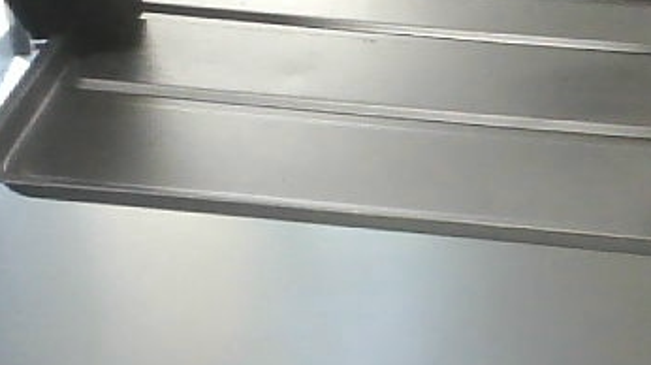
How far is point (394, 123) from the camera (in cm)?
27.9
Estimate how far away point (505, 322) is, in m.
1.83
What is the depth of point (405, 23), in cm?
32.1
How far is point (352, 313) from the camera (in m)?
1.87
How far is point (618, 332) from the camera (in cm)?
176.7
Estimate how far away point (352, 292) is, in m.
1.94
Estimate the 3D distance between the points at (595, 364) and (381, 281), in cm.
50.6
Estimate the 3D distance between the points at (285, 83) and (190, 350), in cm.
152.6
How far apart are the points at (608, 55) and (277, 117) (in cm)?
11.0
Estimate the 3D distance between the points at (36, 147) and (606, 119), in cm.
16.8
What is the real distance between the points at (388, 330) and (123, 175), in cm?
157.3
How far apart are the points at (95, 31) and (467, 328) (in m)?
1.56
